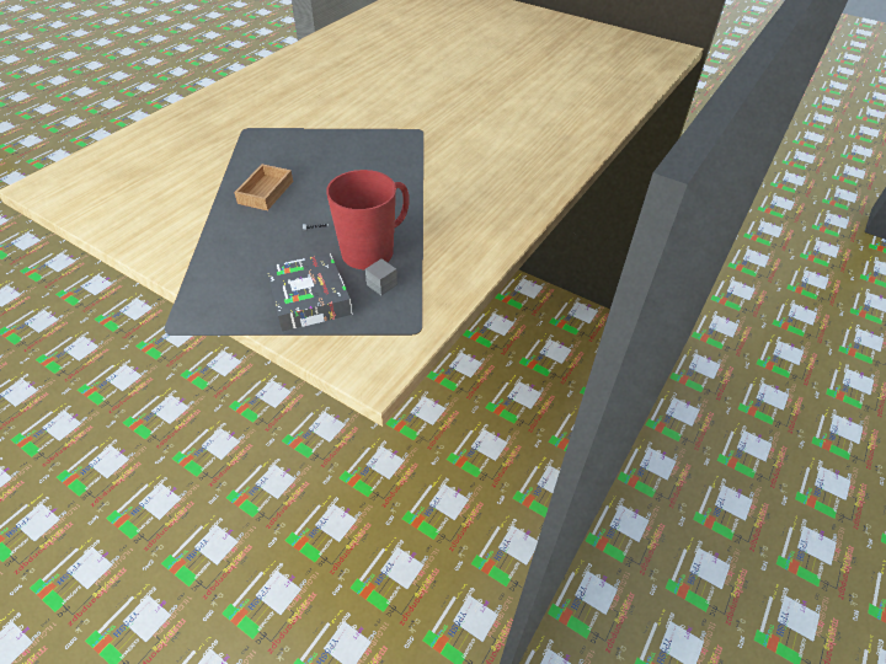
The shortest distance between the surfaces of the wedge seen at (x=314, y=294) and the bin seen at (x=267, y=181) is 14.1 cm.
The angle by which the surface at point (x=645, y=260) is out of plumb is 0 degrees.
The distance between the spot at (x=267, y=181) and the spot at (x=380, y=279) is 35.8 cm.
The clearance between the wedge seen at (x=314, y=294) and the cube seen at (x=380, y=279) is 3.5 cm.
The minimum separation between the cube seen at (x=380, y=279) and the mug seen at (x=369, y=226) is 1.5 cm.
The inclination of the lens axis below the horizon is 48 degrees.
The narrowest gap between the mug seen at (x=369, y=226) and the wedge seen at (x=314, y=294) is 1.5 cm.
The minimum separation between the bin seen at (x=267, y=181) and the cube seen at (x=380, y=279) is 25.6 cm.
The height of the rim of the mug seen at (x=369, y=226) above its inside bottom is 11.5 cm.
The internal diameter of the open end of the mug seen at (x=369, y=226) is 9.4 cm.
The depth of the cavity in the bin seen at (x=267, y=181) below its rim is 1.9 cm.
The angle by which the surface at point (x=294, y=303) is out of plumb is 78 degrees.
